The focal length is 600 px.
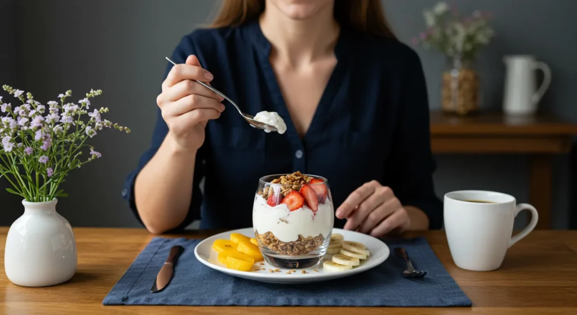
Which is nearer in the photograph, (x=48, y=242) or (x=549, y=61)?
(x=48, y=242)

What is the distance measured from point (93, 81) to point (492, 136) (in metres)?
1.91

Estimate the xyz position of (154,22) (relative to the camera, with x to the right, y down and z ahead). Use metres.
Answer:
(-0.67, -0.67, 2.98)

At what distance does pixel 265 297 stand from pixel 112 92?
236cm

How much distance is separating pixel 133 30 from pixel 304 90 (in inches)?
66.7

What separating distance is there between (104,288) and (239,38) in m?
0.88

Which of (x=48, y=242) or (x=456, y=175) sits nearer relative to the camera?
(x=48, y=242)

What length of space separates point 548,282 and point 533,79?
2.16m

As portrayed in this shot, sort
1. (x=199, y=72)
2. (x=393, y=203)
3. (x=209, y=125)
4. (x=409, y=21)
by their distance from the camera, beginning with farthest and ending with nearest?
1. (x=409, y=21)
2. (x=209, y=125)
3. (x=393, y=203)
4. (x=199, y=72)

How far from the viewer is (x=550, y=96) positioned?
9.98 ft

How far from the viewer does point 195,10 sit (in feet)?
9.82

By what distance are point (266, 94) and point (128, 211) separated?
5.83 feet

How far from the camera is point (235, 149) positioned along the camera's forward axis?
4.85 ft

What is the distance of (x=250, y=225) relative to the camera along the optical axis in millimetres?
1487

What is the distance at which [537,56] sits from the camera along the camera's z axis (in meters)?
3.03

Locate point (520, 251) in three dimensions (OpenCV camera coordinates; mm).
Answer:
(435, 176, 1124)

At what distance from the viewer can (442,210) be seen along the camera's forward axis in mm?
1540

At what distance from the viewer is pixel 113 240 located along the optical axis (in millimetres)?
1174

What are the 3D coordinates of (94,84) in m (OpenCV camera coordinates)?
(-0.97, -0.36, 2.99)

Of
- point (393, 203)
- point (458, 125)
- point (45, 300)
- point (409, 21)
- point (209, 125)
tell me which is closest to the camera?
point (45, 300)

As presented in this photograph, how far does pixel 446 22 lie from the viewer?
9.77 feet

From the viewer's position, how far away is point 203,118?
1.07 metres

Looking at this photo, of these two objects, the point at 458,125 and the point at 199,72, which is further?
the point at 458,125
